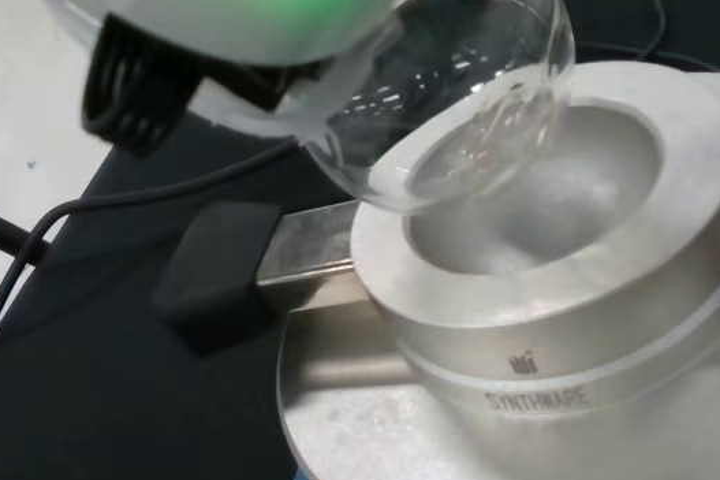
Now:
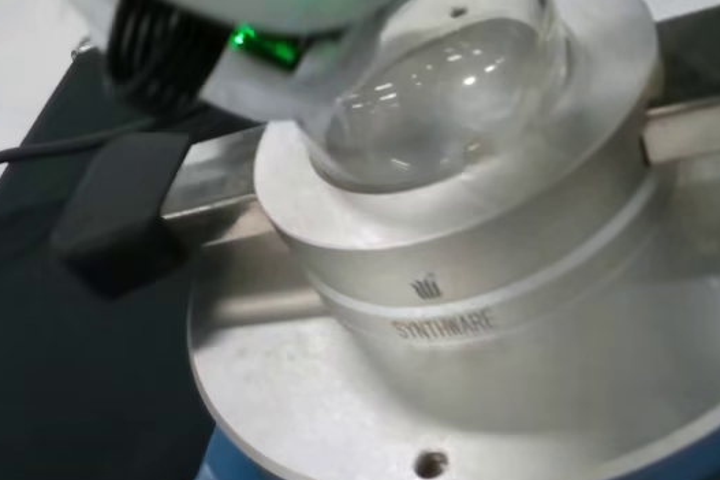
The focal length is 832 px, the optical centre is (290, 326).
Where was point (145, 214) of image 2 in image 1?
[242, 280]
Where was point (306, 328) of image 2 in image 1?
[396, 395]
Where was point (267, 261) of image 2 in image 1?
[353, 327]
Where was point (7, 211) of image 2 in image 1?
[72, 258]
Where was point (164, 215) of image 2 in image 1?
[260, 281]
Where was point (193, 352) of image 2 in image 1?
[283, 412]
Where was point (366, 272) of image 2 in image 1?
[465, 348]
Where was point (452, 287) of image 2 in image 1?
[548, 365]
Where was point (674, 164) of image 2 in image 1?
out of view
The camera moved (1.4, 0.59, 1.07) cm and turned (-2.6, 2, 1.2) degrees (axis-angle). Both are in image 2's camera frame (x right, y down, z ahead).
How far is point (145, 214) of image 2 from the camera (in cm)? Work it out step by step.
Same point in image 1: (242, 280)
Lens distortion: small
Without the rotation = (242, 280) rotated by (2.6, -2, -1.2) degrees = (211, 243)
Disparity in x = 211 - 145 = 66 px
Pixels from centre = 211 - 290 = -79 px
Depth = (focal length * move right - pixels from centre * move ahead) / disparity = (832 * 1.4 - (-79) * 1.07) / 66 = (1164.8 - (-84.53)) / 66 = 1249.33 / 66 = 18.9 cm
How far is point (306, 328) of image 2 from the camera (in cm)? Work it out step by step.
Same point in image 1: (396, 395)
Lens distortion: small
Without the rotation = (396, 395) rotated by (2.6, -2, -1.2) degrees = (367, 355)
Disparity in x = 367 - 306 = 61 px
Pixels from centre = 367 - 290 = 77 px
Depth = (focal length * move right - pixels from centre * move ahead) / disparity = (832 * 1.4 - 77 * 1.07) / 61 = (1164.8 - 82.39) / 61 = 1082.41 / 61 = 17.7 cm
